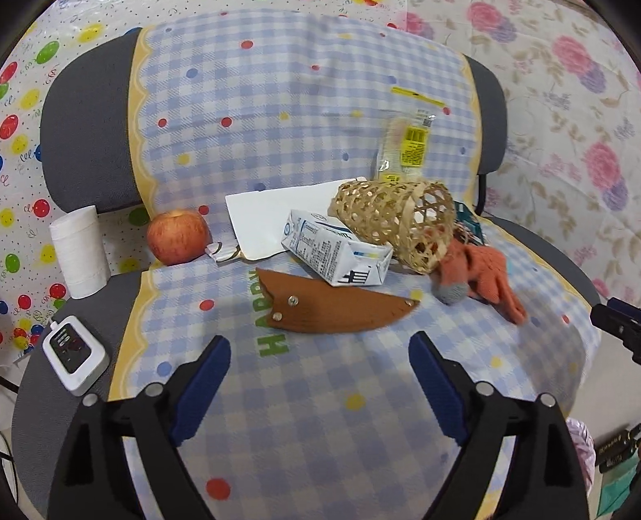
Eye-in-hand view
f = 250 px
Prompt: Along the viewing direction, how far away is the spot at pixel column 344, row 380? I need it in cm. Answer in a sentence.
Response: The spot at pixel column 344, row 380 appears at a camera distance of 15.6 centimetres.

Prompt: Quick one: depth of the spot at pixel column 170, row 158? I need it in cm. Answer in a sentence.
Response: The spot at pixel column 170, row 158 appears at a camera distance of 25.6 centimetres.

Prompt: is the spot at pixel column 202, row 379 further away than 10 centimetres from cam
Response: no

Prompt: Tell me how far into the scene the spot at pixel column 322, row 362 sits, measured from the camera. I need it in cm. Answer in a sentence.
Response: From where the picture was taken, the spot at pixel column 322, row 362 is about 17.0 centimetres away.

